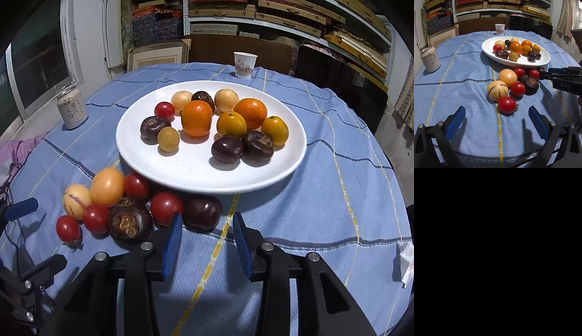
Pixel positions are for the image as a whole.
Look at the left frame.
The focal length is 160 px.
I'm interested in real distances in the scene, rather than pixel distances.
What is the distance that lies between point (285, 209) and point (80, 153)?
0.993 ft

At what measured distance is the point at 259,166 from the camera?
0.17 metres

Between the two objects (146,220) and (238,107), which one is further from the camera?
(238,107)

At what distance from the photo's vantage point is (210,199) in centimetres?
13.1

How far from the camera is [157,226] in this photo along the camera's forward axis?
0.14m

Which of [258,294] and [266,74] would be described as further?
[266,74]

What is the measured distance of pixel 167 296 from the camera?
0.10 meters

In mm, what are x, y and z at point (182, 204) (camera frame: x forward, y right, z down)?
(133, -22, 24)

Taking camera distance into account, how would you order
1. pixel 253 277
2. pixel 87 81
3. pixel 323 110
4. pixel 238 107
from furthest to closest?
pixel 87 81 → pixel 323 110 → pixel 238 107 → pixel 253 277

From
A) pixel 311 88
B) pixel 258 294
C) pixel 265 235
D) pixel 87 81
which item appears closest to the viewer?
pixel 258 294

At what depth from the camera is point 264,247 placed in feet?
0.25

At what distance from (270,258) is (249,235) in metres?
0.02

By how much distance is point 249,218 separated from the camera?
14.4 cm

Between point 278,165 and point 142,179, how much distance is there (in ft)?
0.47

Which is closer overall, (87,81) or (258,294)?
(258,294)

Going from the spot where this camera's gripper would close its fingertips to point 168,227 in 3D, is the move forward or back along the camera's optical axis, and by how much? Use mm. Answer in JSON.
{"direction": "back", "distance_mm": 31}

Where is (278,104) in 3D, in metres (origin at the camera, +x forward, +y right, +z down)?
(0.232, 0.119, -0.123)

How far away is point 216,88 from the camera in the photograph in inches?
10.92

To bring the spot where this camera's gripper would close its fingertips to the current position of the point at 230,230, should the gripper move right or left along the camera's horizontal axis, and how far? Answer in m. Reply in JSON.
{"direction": "right", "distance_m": 0.019}

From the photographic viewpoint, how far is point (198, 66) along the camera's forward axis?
1.641 feet

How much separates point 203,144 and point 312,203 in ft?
0.49

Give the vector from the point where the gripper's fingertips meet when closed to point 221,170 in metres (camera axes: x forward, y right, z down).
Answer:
(0.042, 0.013, -0.043)

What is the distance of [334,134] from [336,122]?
0.257 feet

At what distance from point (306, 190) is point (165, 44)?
1500mm

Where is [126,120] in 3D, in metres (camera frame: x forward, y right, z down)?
(0.194, -0.114, -0.080)

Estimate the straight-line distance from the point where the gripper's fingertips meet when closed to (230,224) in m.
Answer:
0.02

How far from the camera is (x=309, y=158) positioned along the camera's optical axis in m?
0.19
